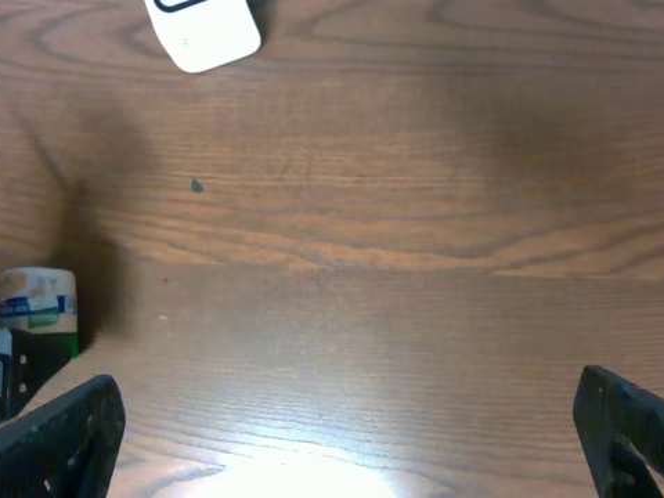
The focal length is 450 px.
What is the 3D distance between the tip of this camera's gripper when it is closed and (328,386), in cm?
31.0

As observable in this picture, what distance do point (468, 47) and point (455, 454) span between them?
36.7 centimetres

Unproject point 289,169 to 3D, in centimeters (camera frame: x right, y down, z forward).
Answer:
(-4.0, -7.6, 43.2)

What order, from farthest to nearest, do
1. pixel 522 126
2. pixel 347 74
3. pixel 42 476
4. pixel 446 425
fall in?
pixel 347 74, pixel 522 126, pixel 446 425, pixel 42 476

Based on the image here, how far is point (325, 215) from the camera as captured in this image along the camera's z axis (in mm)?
419

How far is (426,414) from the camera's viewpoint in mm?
376

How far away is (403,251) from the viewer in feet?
1.32

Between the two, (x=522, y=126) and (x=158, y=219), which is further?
(x=158, y=219)

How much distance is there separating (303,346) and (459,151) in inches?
8.93

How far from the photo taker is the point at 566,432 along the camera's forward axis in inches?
14.05

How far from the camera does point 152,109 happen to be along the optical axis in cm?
46.6

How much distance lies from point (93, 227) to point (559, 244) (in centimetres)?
44.2

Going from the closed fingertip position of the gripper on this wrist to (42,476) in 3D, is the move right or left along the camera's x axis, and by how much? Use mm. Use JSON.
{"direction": "left", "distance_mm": 47}

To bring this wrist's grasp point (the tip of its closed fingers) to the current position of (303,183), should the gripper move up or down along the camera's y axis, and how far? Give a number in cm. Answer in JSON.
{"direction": "up", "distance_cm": 9.7}

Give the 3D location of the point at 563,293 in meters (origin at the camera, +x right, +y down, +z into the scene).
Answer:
(0.196, 0.038, 0.375)

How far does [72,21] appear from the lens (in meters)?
0.50

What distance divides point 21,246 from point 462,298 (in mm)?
441

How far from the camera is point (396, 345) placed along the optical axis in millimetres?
390

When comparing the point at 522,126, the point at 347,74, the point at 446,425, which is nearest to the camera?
the point at 446,425

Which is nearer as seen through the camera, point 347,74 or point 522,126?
point 522,126

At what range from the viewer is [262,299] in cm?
41.5

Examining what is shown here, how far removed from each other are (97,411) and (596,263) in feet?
1.30

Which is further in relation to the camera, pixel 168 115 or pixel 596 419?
pixel 168 115

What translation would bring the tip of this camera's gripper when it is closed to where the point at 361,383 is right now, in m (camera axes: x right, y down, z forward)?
(0.024, 0.082, 0.294)

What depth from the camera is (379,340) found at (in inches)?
15.44

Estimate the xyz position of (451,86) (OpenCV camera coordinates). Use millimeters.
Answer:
(113, -154, 421)

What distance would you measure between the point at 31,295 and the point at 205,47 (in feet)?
0.90
